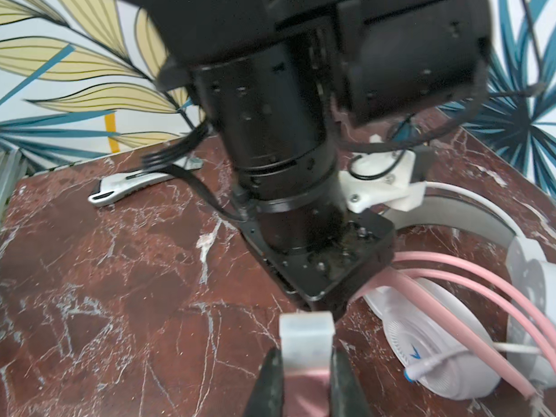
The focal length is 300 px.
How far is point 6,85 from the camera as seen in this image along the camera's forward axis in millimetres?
479

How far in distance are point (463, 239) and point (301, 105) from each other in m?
0.330

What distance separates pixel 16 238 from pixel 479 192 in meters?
0.623

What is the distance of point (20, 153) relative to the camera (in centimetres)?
55.3

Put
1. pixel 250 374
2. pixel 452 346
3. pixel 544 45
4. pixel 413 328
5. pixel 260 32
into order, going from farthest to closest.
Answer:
pixel 544 45, pixel 250 374, pixel 413 328, pixel 452 346, pixel 260 32

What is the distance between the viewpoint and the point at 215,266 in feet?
1.230

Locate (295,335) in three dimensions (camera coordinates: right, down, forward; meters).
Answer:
(0.005, 0.031, 0.084)

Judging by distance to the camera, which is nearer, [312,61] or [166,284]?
[312,61]

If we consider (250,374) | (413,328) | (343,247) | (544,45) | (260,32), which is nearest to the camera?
(260,32)

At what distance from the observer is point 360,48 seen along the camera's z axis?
0.111 metres

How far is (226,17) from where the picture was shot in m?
0.096

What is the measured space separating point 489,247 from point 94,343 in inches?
17.70

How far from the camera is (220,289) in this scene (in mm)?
357

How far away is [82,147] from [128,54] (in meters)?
0.188

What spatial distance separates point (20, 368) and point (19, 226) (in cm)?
19.4

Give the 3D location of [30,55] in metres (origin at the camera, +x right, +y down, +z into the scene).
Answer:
(-0.353, -0.208, 0.460)

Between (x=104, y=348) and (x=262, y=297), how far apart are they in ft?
0.526

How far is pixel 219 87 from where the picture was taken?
12.7cm

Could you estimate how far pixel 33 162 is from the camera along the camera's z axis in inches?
22.41

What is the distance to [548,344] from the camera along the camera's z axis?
183mm

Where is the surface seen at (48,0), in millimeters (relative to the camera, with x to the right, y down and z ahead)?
(-305, -264, 423)

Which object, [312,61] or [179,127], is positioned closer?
[312,61]

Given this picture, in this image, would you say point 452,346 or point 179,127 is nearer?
point 452,346
